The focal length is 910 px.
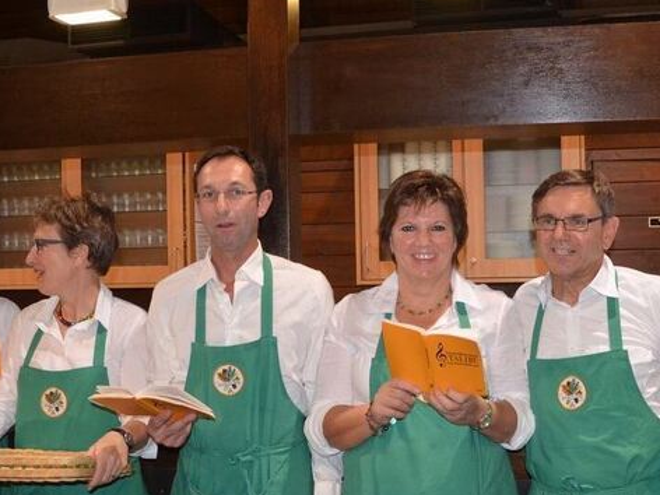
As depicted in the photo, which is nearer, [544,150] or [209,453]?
[209,453]

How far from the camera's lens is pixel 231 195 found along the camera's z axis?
2.35 meters

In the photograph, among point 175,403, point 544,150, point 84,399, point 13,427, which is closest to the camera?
point 175,403

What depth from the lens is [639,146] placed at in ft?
16.1

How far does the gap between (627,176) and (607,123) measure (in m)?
2.43

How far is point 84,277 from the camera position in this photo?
2470 millimetres

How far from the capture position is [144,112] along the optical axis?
2.93 meters

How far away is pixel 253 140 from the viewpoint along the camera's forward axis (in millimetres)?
2747

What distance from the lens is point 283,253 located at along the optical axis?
270 centimetres

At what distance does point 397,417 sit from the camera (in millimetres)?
1971

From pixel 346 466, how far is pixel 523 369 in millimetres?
476

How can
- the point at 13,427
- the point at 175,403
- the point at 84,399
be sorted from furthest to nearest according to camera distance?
the point at 13,427
the point at 84,399
the point at 175,403

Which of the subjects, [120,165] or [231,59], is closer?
[231,59]

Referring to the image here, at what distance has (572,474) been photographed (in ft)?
6.76

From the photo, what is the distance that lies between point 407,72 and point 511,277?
2.41 meters

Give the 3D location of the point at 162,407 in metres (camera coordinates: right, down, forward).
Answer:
(-0.38, 0.37, 2.09)

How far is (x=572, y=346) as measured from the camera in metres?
2.12

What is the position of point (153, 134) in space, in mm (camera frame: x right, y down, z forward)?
(-565, -360, 2917)

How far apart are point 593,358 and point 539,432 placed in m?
0.22

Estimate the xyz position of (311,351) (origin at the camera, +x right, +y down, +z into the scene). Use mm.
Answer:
(-48, 267, 2334)

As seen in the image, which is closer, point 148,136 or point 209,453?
point 209,453

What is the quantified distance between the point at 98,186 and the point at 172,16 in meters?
1.31

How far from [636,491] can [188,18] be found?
367cm
